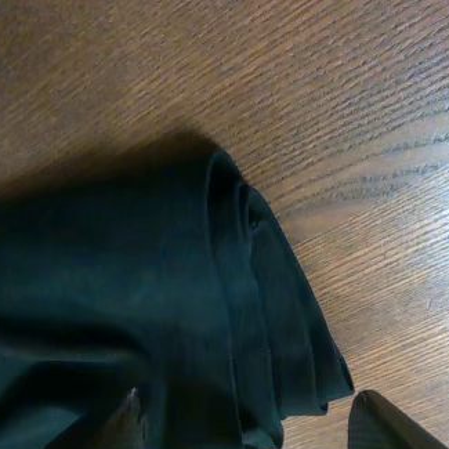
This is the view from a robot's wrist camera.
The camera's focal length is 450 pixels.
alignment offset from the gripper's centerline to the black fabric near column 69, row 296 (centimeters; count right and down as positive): -7.1, 2.2
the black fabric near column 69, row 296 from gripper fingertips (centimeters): 11.2
